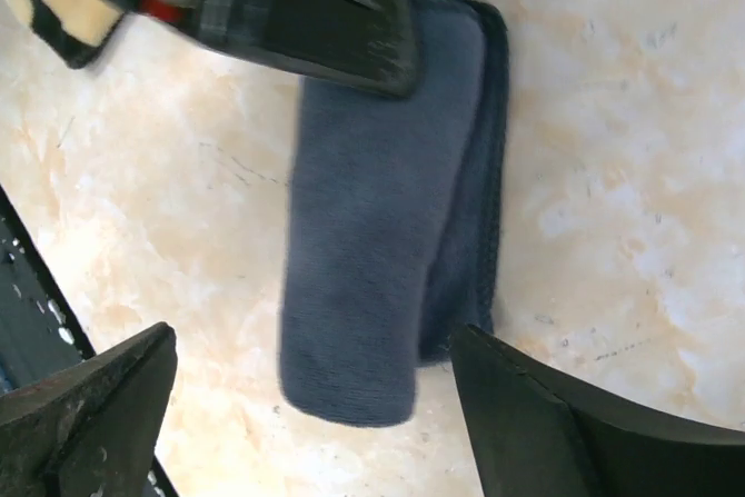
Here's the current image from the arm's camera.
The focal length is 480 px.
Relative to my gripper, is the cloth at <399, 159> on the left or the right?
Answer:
right
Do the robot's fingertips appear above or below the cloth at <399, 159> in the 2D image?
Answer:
below
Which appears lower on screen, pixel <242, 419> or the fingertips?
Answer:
pixel <242, 419>
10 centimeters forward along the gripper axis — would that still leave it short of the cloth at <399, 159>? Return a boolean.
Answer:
false
